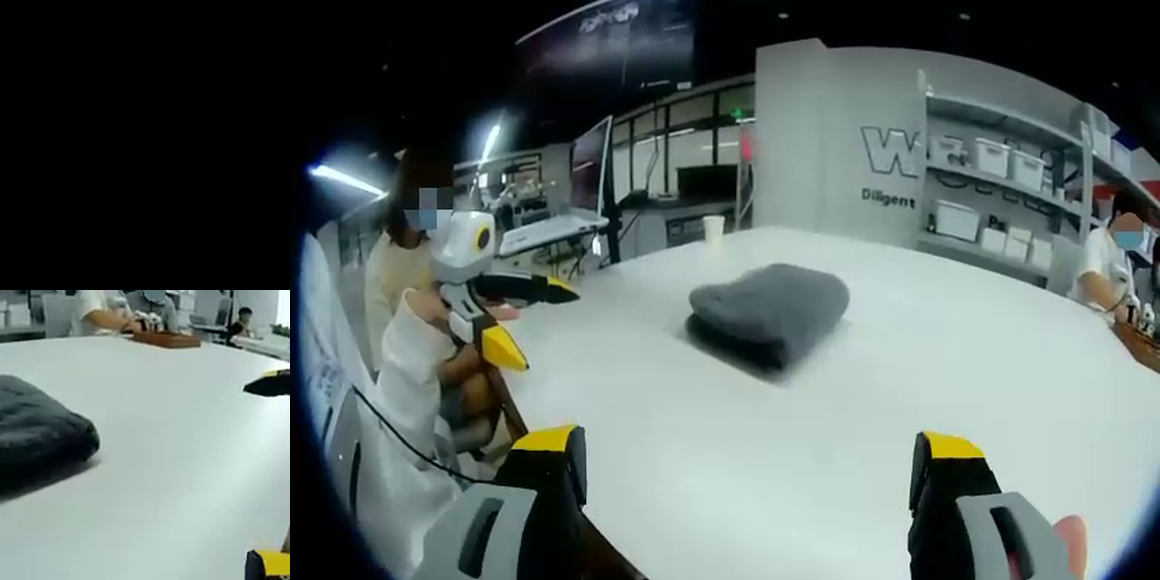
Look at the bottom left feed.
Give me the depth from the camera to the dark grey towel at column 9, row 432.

About 26.6 centimeters

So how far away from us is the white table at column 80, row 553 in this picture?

About 21.5 centimeters

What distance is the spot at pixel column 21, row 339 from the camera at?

About 289.3 centimeters

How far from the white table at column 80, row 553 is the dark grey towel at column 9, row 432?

About 13.8 centimeters

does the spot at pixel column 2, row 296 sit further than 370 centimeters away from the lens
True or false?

False

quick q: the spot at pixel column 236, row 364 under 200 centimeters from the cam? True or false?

True

